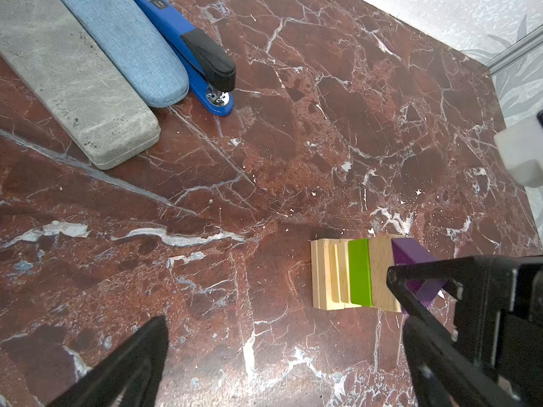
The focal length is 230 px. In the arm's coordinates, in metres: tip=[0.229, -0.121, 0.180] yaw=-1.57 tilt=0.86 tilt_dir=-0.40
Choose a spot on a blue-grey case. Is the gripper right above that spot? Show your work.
Blue-grey case: at (125, 39)
Spot straight below the gripper: (216, 301)
Gap right in the picture ≈ -0.116 m
Gap up in the picture ≈ 0.238 m
Picture right, in the arm's axes = (cos(yaw), sin(yaw)) = (cos(-1.57), sin(-1.57)) = (0.001, -1.000)
Picture up, in the arm's axes = (-sin(yaw), cos(yaw)) = (1.000, 0.001)
Move = gap right × picture right + gap up × picture up = -0.116 × (0.001, -1.000) + 0.238 × (1.000, 0.001) = (0.238, 0.116) m
New position = tip + move = (0.229, -0.121) + (0.238, 0.116) = (0.467, -0.005) m
Length of the move = √(0.238² + 0.116²) = 0.265 m
Lined up (within 0.02 m)? 0.265 ≥ 0.02, so no
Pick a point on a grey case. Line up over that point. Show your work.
Grey case: at (61, 74)
Spot straight below the gripper: (216, 301)
Gap right in the picture ≈ -0.156 m
Gap up in the picture ≈ 0.184 m
Picture right, in the arm's axes = (cos(yaw), sin(yaw)) = (cos(-1.57), sin(-1.57)) = (0.001, -1.000)
Picture up, in the arm's axes = (-sin(yaw), cos(yaw)) = (1.000, 0.001)
Move = gap right × picture right + gap up × picture up = -0.156 × (0.001, -1.000) + 0.184 × (1.000, 0.001) = (0.184, 0.156) m
New position = tip + move = (0.229, -0.121) + (0.184, 0.156) = (0.413, 0.035) m
Length of the move = √(0.184² + 0.156²) = 0.241 m
Lined up before moving (within 0.02 m)? 0.241 ≥ 0.02, so no
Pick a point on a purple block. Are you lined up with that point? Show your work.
Purple block: at (413, 256)
Spot straight below the gripper: (216, 301)
Gap right in the picture ≈ 0.139 m
Gap up in the picture ≈ 0.036 m
Picture right, in the arm's axes = (cos(yaw), sin(yaw)) = (cos(-1.57), sin(-1.57)) = (0.001, -1.000)
Picture up, in the arm's axes = (-sin(yaw), cos(yaw)) = (1.000, 0.001)
Move = gap right × picture right + gap up × picture up = 0.139 × (0.001, -1.000) + 0.036 × (1.000, 0.001) = (0.036, -0.139) m
New position = tip + move = (0.229, -0.121) + (0.036, -0.139) = (0.265, -0.260) m
Length of the move = √(0.036² + (-0.139)²) = 0.144 m
Lined up (within 0.02 m)? 0.144 ≥ 0.02, so no
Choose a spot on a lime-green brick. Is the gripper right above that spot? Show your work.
Lime-green brick: at (360, 272)
Spot straight below the gripper: (216, 301)
Gap right in the picture ≈ 0.126 m
Gap up in the picture ≈ 0.025 m
Picture right, in the arm's axes = (cos(yaw), sin(yaw)) = (cos(-1.57), sin(-1.57)) = (0.001, -1.000)
Picture up, in the arm's axes = (-sin(yaw), cos(yaw)) = (1.000, 0.001)
Move = gap right × picture right + gap up × picture up = 0.126 × (0.001, -1.000) + 0.025 × (1.000, 0.001) = (0.025, -0.126) m
New position = tip + move = (0.229, -0.121) + (0.025, -0.126) = (0.254, -0.247) m
Length of the move = √(0.025² + (-0.126)²) = 0.128 m
Lined up (within 0.02 m)? 0.128 ≥ 0.02, so no
